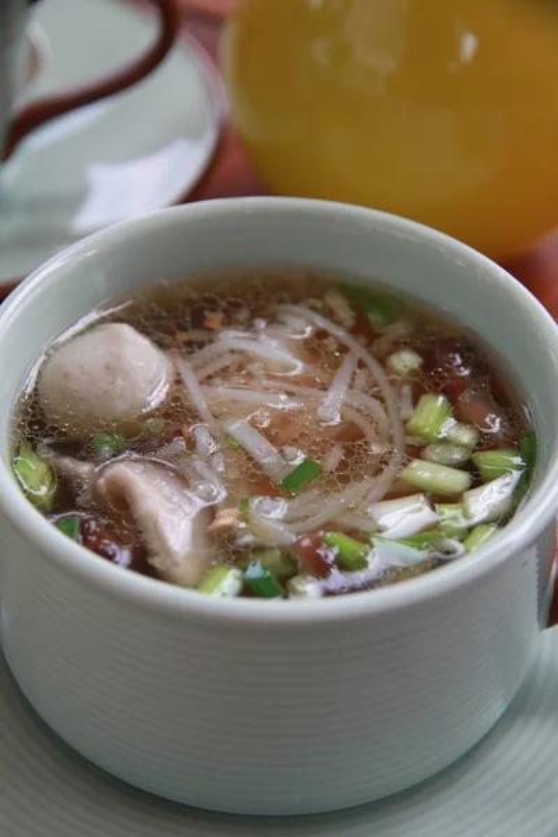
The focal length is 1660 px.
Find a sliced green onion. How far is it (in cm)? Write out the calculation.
Location: (435, 477)
Edge pixels: (402, 470), (469, 484)
Span in pixels = sqrt((469 - 402)^2 + (484 - 470)^2) = 68 px
Physical span ≈ 1.3 cm
Distance = focal length * physical span / span in pixels = 1660 * 1.3 / 68 = 31.7 cm
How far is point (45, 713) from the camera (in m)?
0.282
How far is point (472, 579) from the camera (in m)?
0.257
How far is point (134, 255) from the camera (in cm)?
33.0
